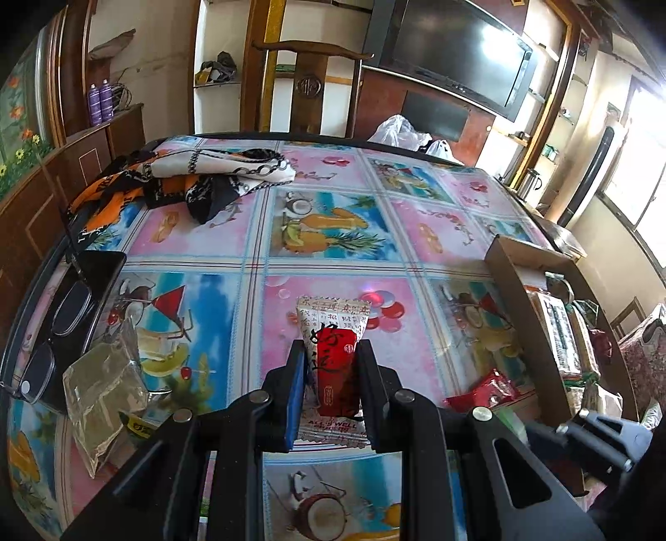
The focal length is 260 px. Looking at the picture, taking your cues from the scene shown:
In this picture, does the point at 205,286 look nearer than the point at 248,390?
No

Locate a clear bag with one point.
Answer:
(102,391)

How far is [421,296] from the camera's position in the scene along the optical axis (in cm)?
22.1

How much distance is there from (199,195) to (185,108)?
1356 mm

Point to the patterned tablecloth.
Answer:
(333, 233)

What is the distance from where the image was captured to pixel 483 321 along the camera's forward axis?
0.216m

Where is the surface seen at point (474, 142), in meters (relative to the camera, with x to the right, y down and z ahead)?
(1.084, -1.043, 1.522)

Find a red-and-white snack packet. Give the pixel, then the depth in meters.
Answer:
(335, 354), 0.110 meters

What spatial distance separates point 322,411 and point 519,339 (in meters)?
0.225

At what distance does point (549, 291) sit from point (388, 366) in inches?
10.92

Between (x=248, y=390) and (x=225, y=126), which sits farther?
(x=225, y=126)

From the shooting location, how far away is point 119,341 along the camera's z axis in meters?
0.121

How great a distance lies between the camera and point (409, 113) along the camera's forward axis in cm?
130.1

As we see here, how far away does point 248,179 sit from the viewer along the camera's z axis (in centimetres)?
27.8

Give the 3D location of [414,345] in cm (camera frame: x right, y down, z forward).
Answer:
(6.4, 5.1, 18.7)

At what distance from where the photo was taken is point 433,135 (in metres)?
1.440

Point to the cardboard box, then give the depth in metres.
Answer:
(506, 266), 0.237 metres

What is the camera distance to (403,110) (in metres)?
1.281

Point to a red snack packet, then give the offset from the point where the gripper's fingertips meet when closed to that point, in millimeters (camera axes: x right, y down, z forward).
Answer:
(485,391), offset (110, 45, 15)

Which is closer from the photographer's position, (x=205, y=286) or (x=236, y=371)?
(x=236, y=371)

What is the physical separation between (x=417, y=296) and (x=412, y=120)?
1.580 m

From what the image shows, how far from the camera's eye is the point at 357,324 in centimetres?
12.5
